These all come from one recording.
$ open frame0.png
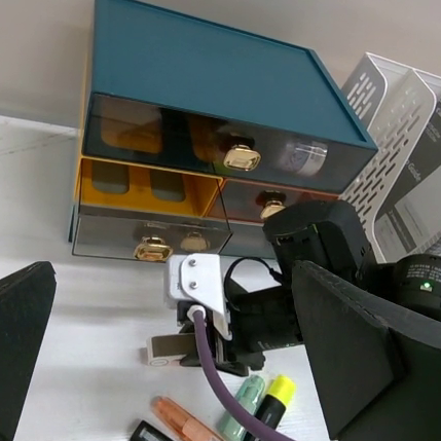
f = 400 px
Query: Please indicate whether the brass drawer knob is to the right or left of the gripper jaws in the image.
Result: left
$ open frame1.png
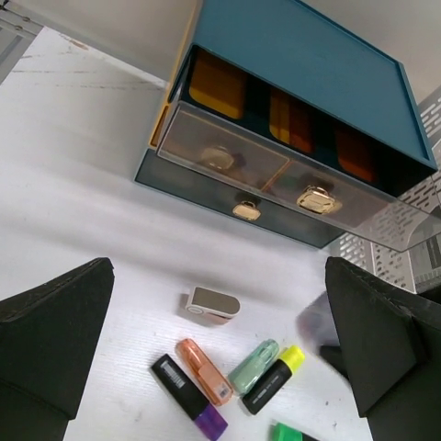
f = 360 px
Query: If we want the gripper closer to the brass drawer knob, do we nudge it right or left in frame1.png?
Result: right
